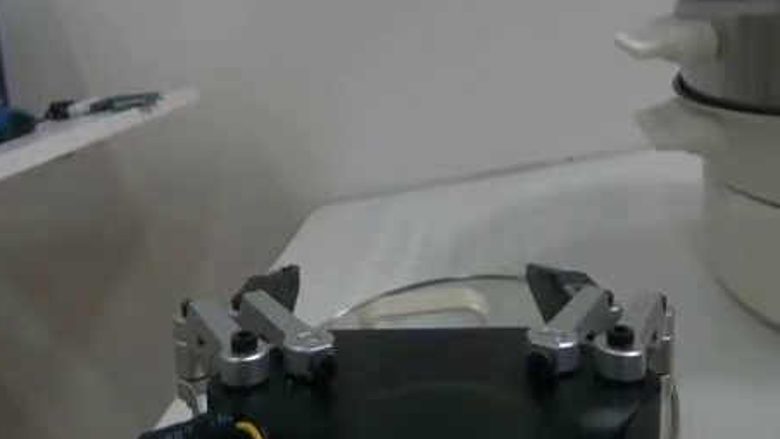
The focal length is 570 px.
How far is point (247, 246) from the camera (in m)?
0.87
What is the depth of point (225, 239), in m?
0.87
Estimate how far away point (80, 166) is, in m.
0.88
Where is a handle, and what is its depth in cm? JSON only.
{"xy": [677, 40], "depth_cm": 34.2}
